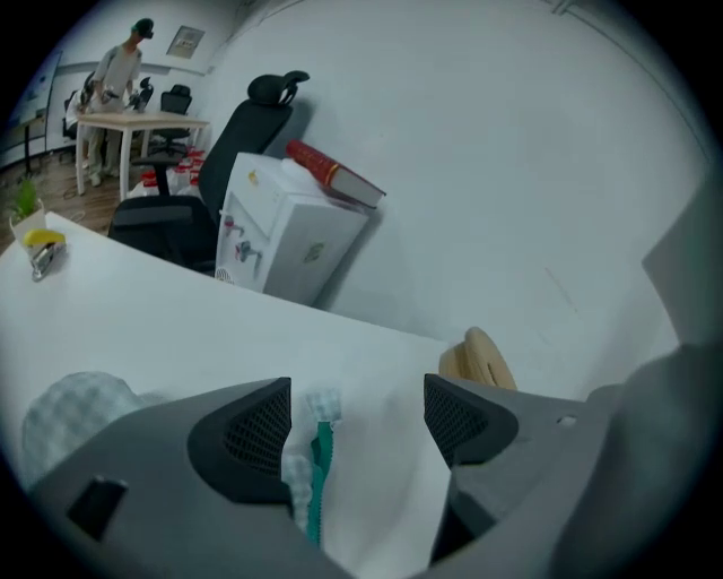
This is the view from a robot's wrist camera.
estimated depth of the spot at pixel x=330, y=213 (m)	0.359
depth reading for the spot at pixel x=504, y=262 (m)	0.359
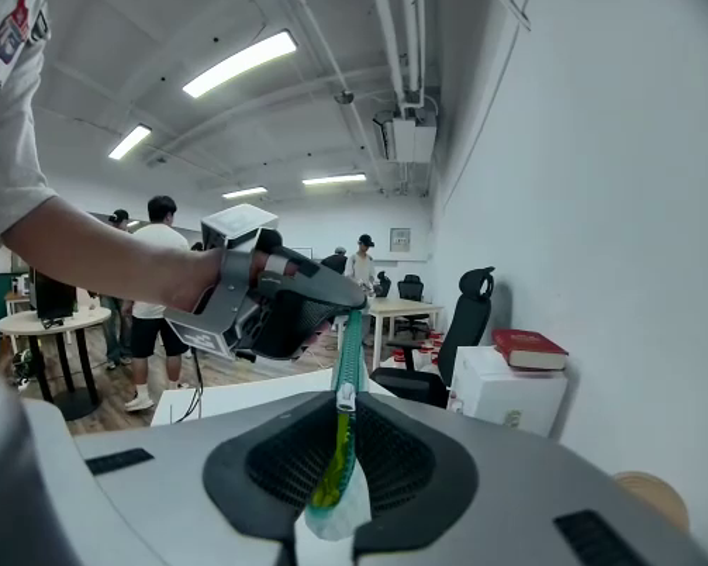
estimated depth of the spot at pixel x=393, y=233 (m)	5.040
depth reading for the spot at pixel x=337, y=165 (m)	4.290
